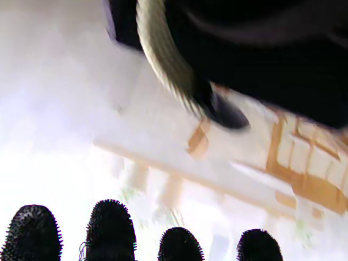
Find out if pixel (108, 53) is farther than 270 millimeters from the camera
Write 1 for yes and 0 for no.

1

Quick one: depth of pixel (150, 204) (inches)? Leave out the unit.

19.3

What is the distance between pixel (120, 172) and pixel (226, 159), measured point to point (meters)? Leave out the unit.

0.184

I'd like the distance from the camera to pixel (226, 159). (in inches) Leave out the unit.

22.0

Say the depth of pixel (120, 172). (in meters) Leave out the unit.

0.475

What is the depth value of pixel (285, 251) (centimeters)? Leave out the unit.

58.8

